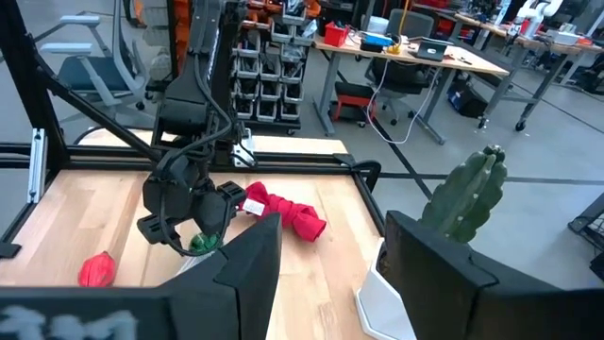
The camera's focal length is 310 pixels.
In this image, the spot at pixel (250, 21) is behind the spot at pixel (330, 245) by roughly one hundred forty-one centimetres.
In this image, the spot at pixel (519, 107) is behind the spot at pixel (357, 39) by roughly one hundred seventy-four centimetres.
In this image, the spot at pixel (418, 90) is behind the spot at pixel (384, 38) by roughly fifty-four centimetres.
The distance from the camera to the spot at pixel (480, 259) is seven centimetres.
The spot at pixel (480, 259) and the spot at pixel (330, 245) sit about sixty-one centimetres from each other.
A string stretched from the spot at pixel (250, 21) to the spot at pixel (418, 90) would measure one hundred seventy-six centimetres.
